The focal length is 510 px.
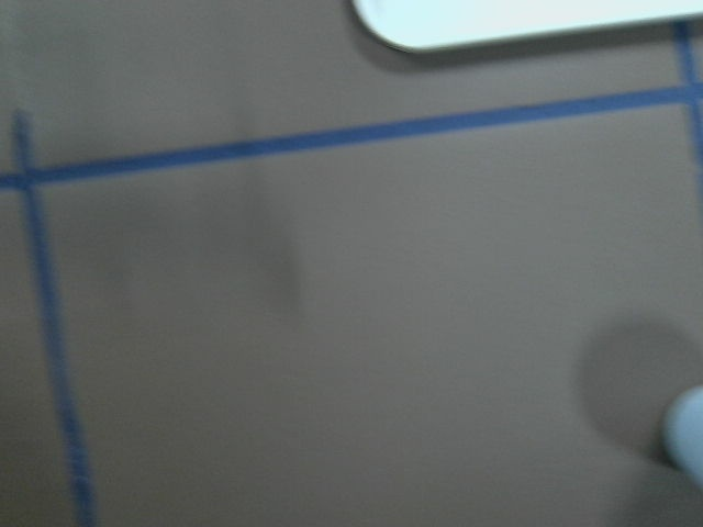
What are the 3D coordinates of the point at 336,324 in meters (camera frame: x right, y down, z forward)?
(-0.009, 0.034, 0.300)

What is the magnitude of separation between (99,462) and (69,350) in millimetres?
69

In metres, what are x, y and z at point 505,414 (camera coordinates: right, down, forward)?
(0.090, 0.087, 0.299)

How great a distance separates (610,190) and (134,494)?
0.332 metres

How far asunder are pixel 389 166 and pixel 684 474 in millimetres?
249

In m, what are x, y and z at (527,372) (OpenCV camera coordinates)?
(0.103, 0.062, 0.298)

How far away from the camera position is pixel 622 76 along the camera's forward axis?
0.296 metres

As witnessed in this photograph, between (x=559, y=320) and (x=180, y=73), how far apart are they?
26.5cm

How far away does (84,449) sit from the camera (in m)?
0.303

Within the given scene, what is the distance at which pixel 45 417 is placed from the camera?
303 mm

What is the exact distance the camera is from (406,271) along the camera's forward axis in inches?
11.78

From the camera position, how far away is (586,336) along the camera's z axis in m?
0.298

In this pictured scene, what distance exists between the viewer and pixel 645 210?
0.973 feet

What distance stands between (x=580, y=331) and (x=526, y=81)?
14.9cm

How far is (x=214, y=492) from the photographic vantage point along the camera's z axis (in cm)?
30.2

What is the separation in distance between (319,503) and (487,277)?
166 millimetres

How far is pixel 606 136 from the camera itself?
29.7cm

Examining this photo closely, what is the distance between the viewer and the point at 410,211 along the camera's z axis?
11.76 inches
